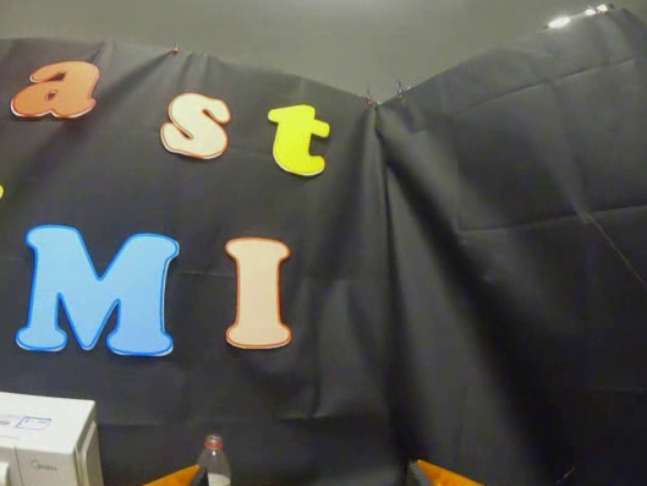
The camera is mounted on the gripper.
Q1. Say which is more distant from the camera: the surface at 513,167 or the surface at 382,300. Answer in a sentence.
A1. Seen from the camera, of the surface at 513,167 and the surface at 382,300 the further one is the surface at 382,300.

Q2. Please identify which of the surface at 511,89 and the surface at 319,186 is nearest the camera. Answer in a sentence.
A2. Between the surface at 511,89 and the surface at 319,186, the one closer to the camera is the surface at 511,89.

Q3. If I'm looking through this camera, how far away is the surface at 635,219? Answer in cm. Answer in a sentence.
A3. In this image, the depth of the surface at 635,219 is roughly 57.6 cm.

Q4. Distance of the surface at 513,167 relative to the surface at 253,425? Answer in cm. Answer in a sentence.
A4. The estimated distance from the surface at 513,167 to the surface at 253,425 is 91.7 cm.

